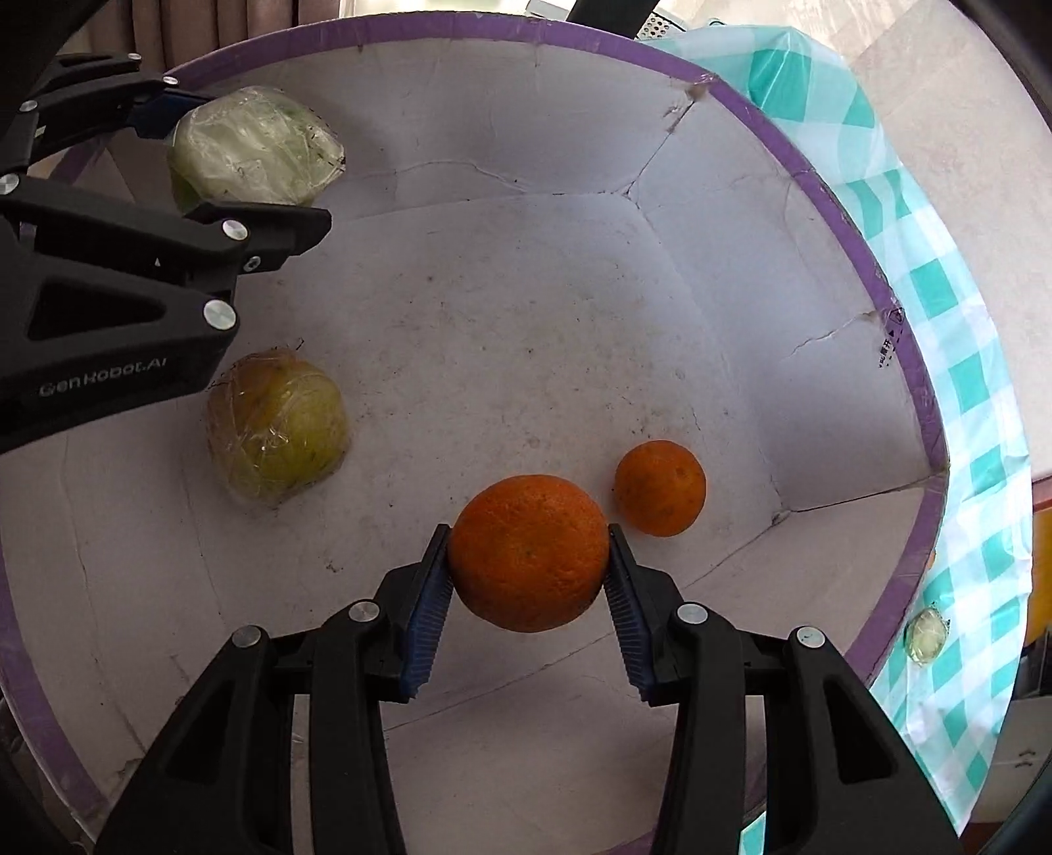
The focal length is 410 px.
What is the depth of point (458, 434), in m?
0.17
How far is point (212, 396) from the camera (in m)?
0.12
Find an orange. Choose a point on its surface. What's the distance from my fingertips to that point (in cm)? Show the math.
Where the fingertips would meet: pixel (532, 548), depth ≈ 12.9 cm
Orange: pixel (531, 541), depth ≈ 9.7 cm
Forward = object depth − fingertip depth = 9.7 − 12.9 = -3.2 cm
Right of the fingertips ≈ 0.0 cm
Down from the fingertips ≈ -1.1 cm
Distance = √(forward² + right² + down²) = √((-3.2)² + 0.0² + (-1.1)²) = 3.4 cm
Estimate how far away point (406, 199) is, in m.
0.19
